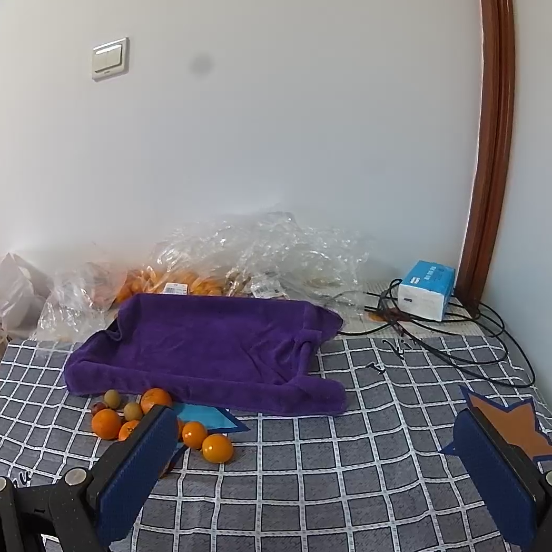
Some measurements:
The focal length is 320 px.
[request] To keep a napkin apart from the white-blue box at [425, 290], which side of the photo, right or left, should it be placed on?
[reply] left
[request] Reading the photo left to right like a line of English text, do you come to the white-blue box at [425, 290] before or after the photo's centre?
[reply] after
[request] After setting the jaws for the white-blue box at [425, 290] and then reaching for the purple towel at [240, 354], is the jaw gap too narrow or too wide?
[reply] too narrow
